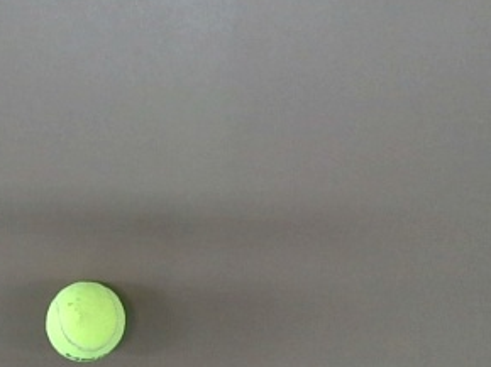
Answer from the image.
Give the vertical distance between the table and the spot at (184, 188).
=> Its height is 0.0 cm.
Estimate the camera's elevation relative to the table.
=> It's 56.7 cm up.
